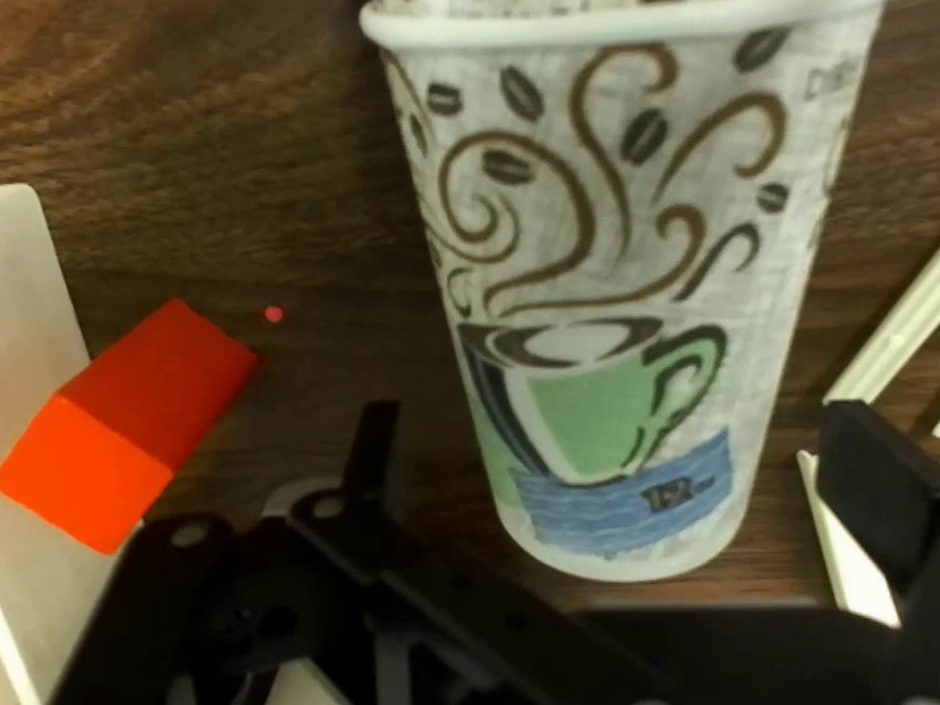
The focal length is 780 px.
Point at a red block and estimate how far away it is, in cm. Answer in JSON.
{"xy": [129, 422], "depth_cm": 16.1}
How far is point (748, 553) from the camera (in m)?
0.226
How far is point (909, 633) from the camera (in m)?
0.081
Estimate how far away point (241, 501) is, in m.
0.231
